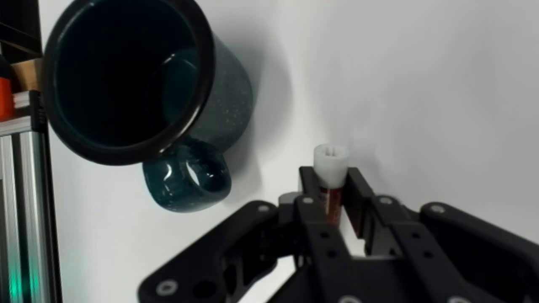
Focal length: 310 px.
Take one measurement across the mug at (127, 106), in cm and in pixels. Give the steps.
Real size ≈ 12.8 cm
Opposite edges: (45, 106), (252, 106)
Apparent size = 252 − 45 = 207 px
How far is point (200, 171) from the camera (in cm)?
18.5
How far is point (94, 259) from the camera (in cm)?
26.5
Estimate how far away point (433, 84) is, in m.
0.215
